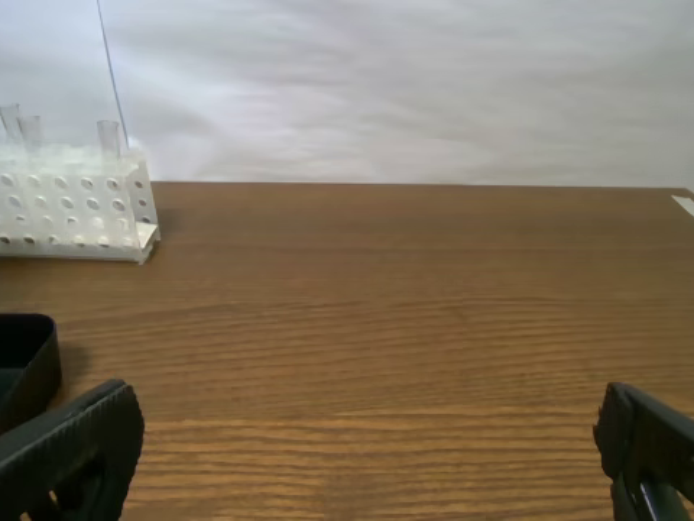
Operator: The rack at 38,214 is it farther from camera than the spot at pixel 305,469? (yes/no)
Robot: Yes.
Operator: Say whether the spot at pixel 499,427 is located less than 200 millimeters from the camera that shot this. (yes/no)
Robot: No.
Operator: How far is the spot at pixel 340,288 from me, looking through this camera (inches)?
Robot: The camera is 17.0 inches from the spot at pixel 340,288.
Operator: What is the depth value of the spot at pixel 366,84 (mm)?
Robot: Depth: 575 millimeters.
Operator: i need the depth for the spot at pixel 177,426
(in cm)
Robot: About 30.0 centimeters.
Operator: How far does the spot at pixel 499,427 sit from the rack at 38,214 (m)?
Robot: Close to 0.422 meters.
